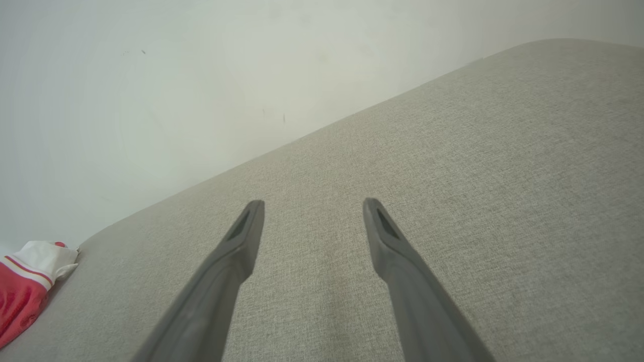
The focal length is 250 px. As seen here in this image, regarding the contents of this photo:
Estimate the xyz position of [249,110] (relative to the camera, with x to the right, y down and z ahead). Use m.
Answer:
(-0.173, -0.209, 0.569)

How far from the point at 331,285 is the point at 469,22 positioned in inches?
22.98

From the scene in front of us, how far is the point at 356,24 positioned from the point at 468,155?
0.411m

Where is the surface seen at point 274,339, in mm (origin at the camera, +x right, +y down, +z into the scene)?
(-34, 95, 169)

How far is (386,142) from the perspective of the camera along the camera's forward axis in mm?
285

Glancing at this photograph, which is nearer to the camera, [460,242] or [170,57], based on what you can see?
[460,242]

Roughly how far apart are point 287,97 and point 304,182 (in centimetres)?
34.1

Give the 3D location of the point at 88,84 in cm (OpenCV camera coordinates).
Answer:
(-52.9, -26.0, 52.5)

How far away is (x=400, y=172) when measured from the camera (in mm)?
233

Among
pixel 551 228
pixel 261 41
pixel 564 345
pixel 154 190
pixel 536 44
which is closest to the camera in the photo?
pixel 564 345

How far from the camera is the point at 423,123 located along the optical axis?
282 millimetres

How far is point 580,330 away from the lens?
0.110 m

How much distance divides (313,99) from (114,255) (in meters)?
0.468

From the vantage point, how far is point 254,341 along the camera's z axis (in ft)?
0.569

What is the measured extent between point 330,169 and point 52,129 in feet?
2.475

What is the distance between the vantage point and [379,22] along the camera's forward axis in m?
0.478

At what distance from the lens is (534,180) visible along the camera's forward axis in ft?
0.561

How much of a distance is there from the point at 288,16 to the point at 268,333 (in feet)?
1.775

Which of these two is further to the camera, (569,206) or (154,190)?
(154,190)

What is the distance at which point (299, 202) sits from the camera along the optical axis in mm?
264

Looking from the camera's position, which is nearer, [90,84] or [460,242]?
[460,242]

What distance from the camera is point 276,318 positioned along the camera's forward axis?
179mm

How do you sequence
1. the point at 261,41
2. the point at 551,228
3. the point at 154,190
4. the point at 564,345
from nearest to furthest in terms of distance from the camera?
the point at 564,345 < the point at 551,228 < the point at 261,41 < the point at 154,190
